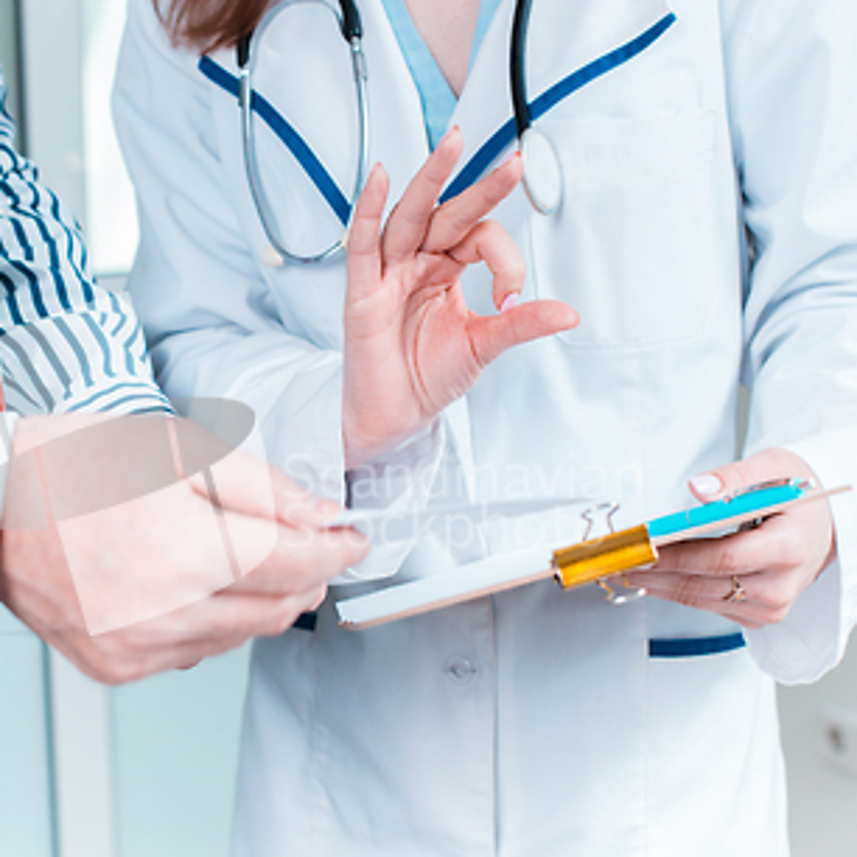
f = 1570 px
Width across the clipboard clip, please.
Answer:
4.9 centimeters
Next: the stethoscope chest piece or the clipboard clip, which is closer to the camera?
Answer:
the clipboard clip
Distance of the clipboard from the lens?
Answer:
76.4 centimeters
